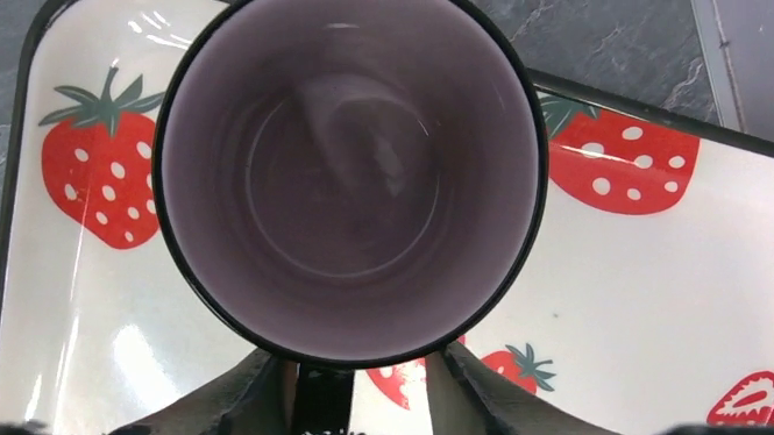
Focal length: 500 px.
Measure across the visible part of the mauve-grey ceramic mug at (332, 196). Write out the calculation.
Real size: about 7.0 cm
Opposite edges: (194, 288), (524, 70)
Apparent size = sqrt((524 - 194)^2 + (288 - 70)^2) = 396 px
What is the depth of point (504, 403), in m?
0.089
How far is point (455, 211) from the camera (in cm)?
11.7
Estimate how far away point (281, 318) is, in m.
0.098
